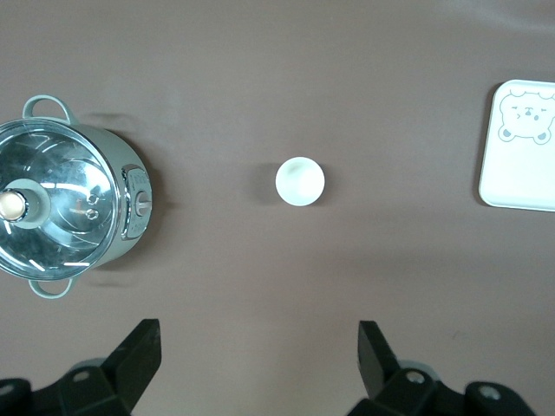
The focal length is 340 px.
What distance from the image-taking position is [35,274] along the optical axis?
509 mm

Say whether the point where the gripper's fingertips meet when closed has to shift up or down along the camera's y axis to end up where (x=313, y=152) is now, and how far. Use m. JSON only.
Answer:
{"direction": "up", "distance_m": 0.170}

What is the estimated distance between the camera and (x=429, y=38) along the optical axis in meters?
0.580

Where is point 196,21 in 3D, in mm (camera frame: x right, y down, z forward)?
(-147, -335, 586)

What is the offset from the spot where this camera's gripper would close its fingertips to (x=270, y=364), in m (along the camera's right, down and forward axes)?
(-0.008, 0.239, 0.495)

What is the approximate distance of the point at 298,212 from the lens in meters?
0.622

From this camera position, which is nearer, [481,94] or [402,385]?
[402,385]

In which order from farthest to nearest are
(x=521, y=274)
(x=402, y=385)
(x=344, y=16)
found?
(x=521, y=274), (x=344, y=16), (x=402, y=385)

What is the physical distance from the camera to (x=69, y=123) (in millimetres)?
496

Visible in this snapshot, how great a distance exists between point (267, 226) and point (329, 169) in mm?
155

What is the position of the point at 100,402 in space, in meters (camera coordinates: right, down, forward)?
(-0.049, 0.052, 0.090)

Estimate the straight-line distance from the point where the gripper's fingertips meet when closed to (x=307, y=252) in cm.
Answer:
47.1

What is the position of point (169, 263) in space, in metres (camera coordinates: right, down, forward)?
(-0.211, 0.098, 0.639)

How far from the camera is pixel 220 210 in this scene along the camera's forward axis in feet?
2.050

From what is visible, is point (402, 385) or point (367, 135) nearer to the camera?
point (402, 385)

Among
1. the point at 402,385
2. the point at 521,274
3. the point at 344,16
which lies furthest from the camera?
the point at 521,274

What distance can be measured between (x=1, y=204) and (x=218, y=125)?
1.109ft

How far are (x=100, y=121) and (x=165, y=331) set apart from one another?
0.416 m

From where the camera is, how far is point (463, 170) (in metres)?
0.606

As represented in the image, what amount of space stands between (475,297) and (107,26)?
839 millimetres

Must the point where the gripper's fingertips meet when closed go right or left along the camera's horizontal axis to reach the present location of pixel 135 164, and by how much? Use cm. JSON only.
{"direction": "left", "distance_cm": 23.1}

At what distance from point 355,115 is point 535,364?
591 mm

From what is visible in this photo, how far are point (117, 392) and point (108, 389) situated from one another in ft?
0.047

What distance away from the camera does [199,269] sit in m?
0.639

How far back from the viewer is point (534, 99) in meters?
0.583

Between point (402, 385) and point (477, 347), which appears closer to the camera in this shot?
point (402, 385)

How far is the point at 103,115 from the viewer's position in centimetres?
60.9
